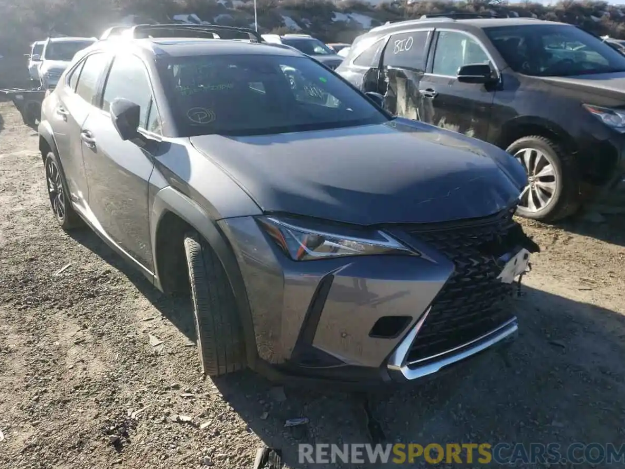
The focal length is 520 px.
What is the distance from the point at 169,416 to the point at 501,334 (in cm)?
158

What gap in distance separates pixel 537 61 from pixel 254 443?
432cm

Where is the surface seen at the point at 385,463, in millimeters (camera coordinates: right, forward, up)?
(306, 2187, -963)

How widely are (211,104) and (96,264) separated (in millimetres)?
1809

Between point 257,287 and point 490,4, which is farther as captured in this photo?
point 490,4

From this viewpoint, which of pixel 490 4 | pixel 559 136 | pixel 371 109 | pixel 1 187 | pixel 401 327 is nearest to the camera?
pixel 401 327

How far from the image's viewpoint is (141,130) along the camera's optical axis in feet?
9.46

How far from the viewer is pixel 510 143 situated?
4.78 meters

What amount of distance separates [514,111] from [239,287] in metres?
3.50

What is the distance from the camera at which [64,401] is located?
8.31ft

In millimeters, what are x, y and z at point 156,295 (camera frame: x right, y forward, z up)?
(-1062, 3521, -414)

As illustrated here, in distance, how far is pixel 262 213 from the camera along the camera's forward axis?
2.07m

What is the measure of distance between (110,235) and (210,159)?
1.39 meters

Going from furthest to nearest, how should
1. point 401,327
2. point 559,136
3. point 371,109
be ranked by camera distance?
point 559,136
point 371,109
point 401,327

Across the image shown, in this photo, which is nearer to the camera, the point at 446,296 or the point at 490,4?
the point at 446,296

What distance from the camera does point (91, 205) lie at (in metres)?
3.64

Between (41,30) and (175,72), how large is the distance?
30.9 metres

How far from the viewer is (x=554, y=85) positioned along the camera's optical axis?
173 inches

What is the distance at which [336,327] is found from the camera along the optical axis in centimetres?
201

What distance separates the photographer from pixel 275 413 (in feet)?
8.04

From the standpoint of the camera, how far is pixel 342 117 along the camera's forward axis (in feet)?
10.4

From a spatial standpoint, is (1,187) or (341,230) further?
(1,187)

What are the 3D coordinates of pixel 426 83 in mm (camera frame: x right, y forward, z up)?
(1216, 5513, 1606)
